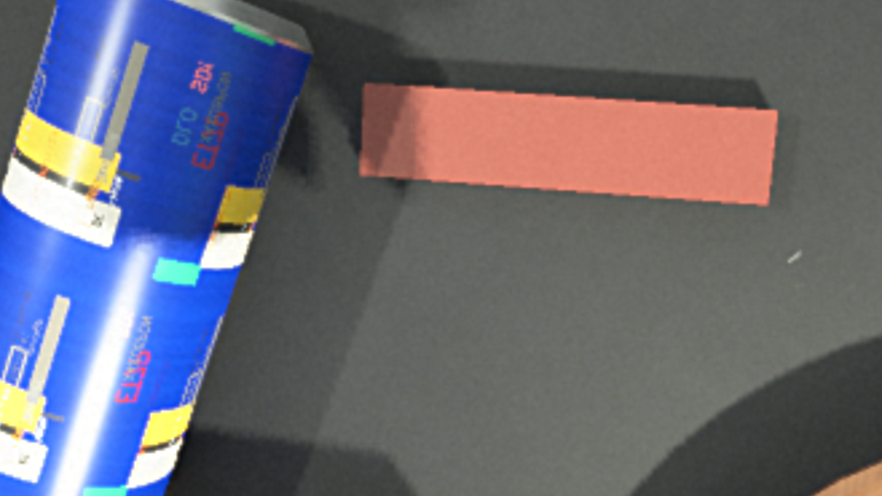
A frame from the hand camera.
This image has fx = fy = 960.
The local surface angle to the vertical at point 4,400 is 86 deg.
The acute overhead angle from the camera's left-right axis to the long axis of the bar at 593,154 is 3 deg.
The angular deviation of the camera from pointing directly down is 12 deg.
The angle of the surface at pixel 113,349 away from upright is 55 deg.
